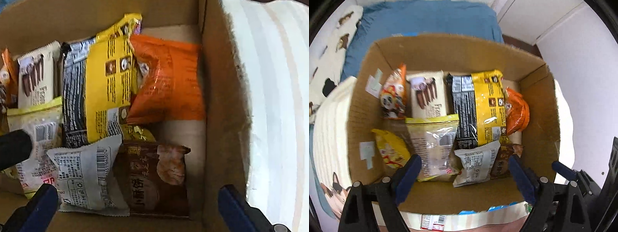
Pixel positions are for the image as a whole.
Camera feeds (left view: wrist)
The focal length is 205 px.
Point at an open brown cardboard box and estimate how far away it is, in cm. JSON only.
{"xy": [225, 108], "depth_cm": 15.7}
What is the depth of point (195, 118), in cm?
22.2
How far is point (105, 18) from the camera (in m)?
0.245
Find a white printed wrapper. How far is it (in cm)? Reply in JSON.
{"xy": [85, 178], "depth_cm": 21.1}
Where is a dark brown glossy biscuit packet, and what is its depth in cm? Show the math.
Position in the image: (155, 178)
Endpoints: (115, 177), (185, 181)
Size in pixels = sqrt((185 - 115)^2 + (181 - 177)^2) = 70 px
Real size ≈ 7.7 cm
Depth = focal length * real size / size in pixels = 205 * 7.7 / 70 = 22.6 cm
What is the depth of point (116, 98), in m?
0.216
